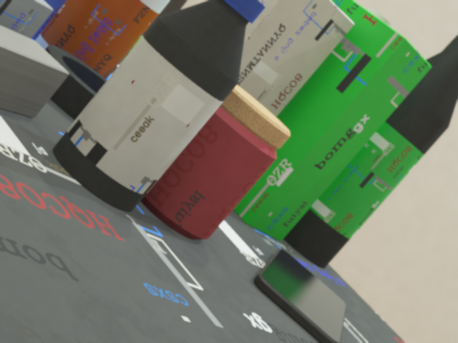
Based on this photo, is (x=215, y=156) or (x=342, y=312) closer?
(x=215, y=156)

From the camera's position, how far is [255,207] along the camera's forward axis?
807 millimetres

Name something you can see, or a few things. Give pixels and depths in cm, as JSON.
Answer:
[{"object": "jar", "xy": [217, 167], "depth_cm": 59.3}]

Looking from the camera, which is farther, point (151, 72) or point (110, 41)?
point (110, 41)

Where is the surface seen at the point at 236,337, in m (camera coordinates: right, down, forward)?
(0.004, 0.093, 0.505)

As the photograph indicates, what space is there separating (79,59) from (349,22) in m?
0.235

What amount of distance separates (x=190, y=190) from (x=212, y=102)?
74 mm

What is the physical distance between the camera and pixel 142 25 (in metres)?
0.778

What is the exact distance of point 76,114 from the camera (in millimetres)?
671

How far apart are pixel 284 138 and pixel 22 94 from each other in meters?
0.174

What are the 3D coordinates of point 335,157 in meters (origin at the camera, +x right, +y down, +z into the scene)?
(0.097, -0.013, 0.824)

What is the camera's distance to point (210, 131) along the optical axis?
591 mm

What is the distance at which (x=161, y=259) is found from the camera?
0.531 meters

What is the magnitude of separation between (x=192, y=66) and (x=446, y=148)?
145.56 inches

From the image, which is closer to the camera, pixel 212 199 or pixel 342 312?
pixel 212 199

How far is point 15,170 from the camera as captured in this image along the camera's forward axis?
0.477 metres

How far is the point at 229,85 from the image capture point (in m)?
0.547

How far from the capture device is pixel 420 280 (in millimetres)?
4161
